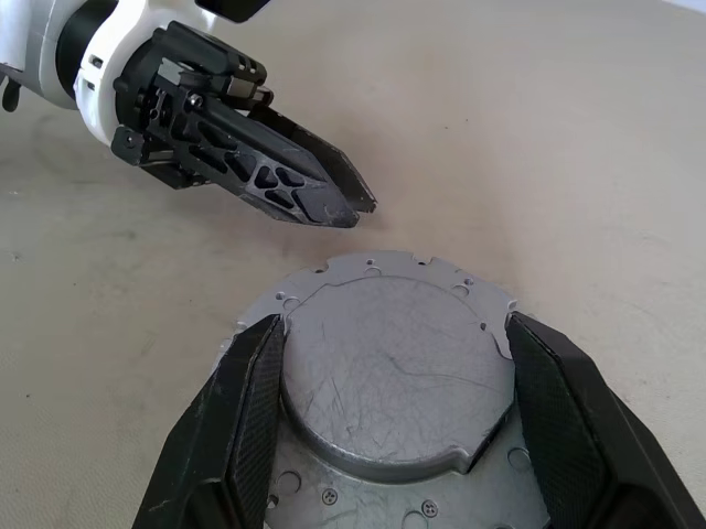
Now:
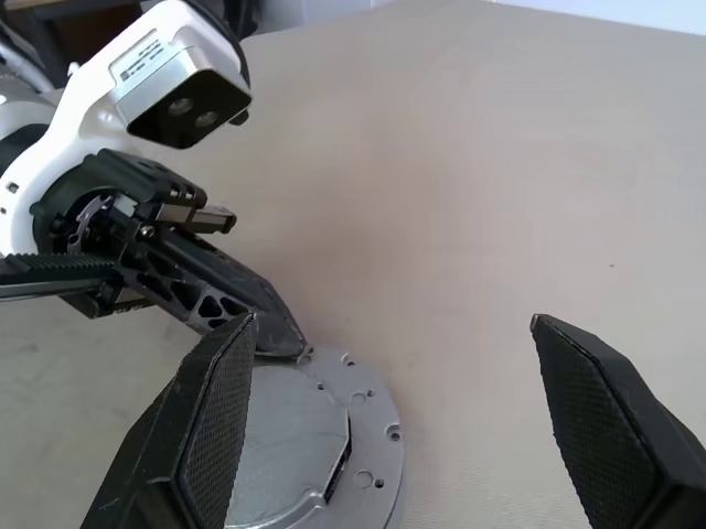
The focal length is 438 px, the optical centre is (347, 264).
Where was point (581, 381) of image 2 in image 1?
on the gripper
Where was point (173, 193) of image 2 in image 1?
moved
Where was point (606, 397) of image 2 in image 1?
on the gripper
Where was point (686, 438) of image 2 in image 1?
on the gripper
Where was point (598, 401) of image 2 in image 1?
on the gripper
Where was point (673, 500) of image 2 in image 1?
on the gripper
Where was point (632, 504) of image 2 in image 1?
on the gripper
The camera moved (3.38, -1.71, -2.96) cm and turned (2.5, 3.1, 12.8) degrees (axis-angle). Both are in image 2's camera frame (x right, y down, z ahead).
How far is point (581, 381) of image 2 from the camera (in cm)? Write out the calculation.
In image 1: it moves with the camera, so can't triangulate
Depth by eye ≈ 8.0 cm
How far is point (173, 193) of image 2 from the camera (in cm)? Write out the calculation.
In image 1: it moved, so can't triangulate
Depth by eye ≈ 15.8 cm
